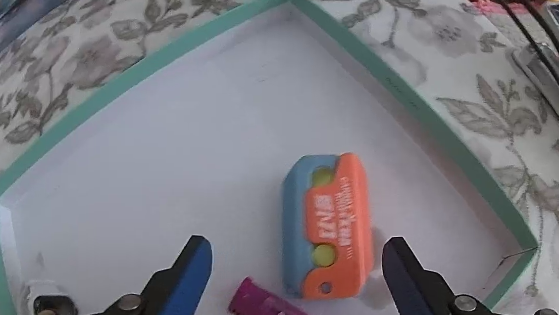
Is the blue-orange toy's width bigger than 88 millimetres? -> nope
